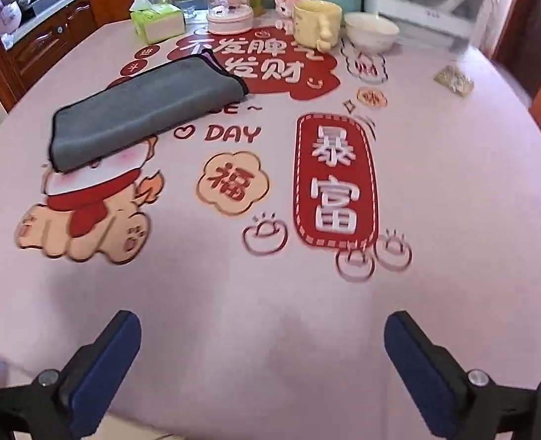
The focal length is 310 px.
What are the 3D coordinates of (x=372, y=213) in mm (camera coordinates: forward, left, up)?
(319, -111, 8)

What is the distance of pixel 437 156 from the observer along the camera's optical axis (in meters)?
0.371

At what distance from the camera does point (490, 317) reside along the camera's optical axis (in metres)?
0.251

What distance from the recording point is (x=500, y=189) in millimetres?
345

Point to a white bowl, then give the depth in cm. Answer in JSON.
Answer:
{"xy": [373, 29], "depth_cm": 49.3}

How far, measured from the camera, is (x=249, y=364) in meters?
0.238

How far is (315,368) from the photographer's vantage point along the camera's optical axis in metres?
0.236

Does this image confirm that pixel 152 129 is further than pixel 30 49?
No

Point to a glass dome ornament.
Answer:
(232, 0)

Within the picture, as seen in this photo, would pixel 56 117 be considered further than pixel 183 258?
Yes

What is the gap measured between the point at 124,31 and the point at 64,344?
0.775 m

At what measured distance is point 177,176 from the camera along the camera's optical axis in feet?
1.134

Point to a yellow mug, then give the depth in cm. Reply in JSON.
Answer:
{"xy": [318, 22], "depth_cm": 45.9}

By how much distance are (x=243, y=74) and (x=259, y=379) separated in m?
0.450

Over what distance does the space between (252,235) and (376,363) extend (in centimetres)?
17.3

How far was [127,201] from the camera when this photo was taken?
32.6cm

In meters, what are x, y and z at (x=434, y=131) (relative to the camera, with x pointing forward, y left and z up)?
(0.400, -0.251, 0.135)

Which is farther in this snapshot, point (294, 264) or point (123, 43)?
point (123, 43)

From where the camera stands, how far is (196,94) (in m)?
0.398

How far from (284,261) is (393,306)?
4.56 inches
